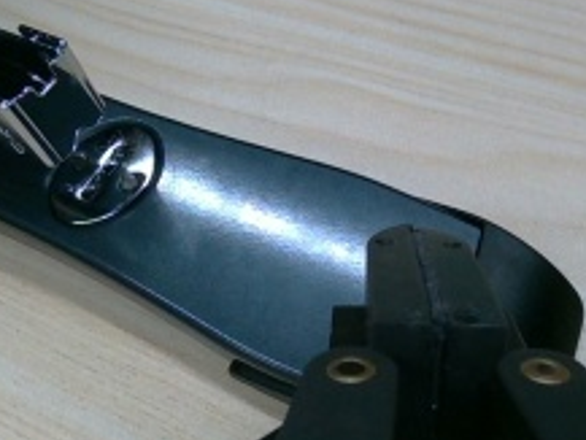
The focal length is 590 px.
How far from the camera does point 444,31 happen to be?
0.169m

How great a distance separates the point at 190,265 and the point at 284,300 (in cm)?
2.6

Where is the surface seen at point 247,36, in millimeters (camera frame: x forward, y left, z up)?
(179, 13, 54)

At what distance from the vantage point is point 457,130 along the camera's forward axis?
150 mm

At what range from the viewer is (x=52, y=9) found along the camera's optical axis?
0.649ft

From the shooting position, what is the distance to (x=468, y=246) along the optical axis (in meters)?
0.092

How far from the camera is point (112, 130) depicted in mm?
140

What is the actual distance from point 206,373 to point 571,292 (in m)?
0.076

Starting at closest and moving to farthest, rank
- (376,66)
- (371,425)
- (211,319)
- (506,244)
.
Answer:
1. (371,425)
2. (506,244)
3. (211,319)
4. (376,66)

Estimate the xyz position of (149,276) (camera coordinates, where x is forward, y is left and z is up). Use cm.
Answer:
(12.8, 3.0, -1.2)

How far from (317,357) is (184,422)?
0.199 feet

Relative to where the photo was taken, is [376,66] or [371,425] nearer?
[371,425]

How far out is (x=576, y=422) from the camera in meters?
0.058

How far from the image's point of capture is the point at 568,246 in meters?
0.128

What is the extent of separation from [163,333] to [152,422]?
19 mm

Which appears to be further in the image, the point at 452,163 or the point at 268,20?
the point at 268,20

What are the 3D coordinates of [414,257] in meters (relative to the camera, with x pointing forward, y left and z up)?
(0.090, -0.019, -0.006)

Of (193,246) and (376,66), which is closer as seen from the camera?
(193,246)

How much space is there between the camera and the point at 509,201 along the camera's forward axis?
0.449 feet

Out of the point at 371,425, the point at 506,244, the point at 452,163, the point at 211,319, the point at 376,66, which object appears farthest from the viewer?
the point at 376,66

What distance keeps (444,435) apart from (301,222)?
0.055 meters

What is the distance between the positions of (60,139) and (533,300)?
103 millimetres

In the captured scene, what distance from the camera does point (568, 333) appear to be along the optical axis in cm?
9.1
